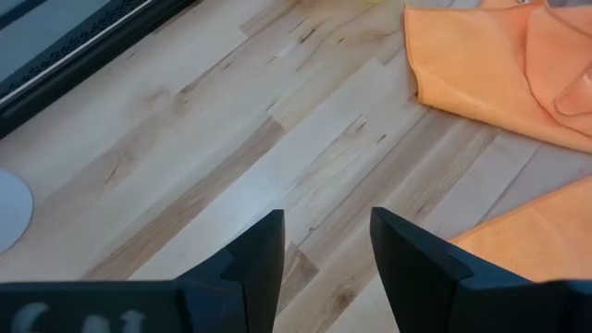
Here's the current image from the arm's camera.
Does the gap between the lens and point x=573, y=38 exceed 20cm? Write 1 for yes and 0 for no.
1
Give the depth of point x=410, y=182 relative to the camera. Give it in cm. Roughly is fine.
~33cm
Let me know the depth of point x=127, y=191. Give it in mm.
~326mm
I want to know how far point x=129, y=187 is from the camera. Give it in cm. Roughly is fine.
~33cm
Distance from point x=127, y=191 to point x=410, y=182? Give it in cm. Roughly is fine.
~31cm
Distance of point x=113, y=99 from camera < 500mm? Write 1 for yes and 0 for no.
1
